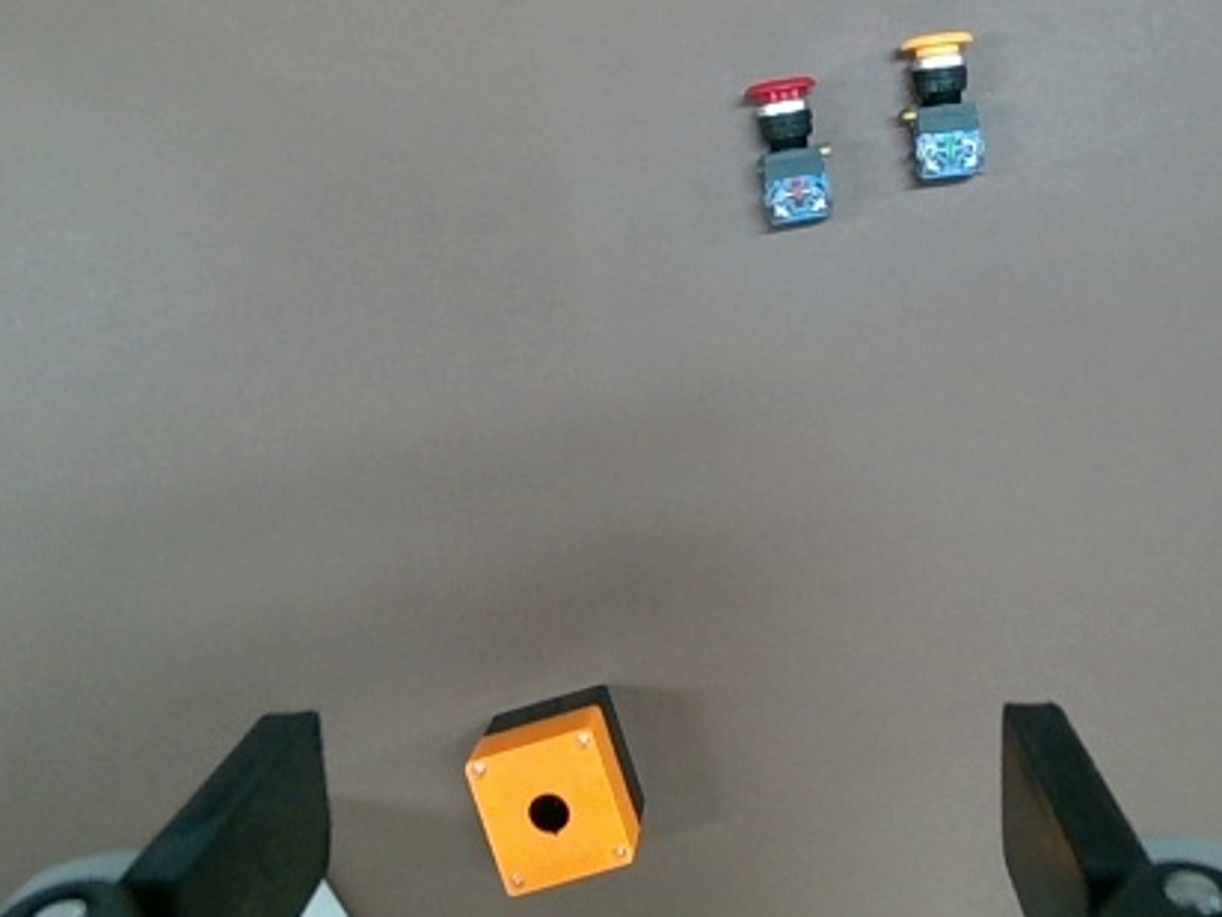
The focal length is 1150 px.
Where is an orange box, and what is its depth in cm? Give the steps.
Location: (550, 767)
Opposite edges: (530, 708), (581, 876)
Span in pixels = sqrt((581 - 530)**2 + (876 - 708)**2) = 176 px
Actual span ~ 9.2 cm
Distance from the camera = focal length * actual span / span in pixels = 1150 * 9.2 / 176 = 60.1 cm
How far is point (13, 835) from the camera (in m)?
0.68
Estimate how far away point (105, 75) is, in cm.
64.9
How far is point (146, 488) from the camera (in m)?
0.66
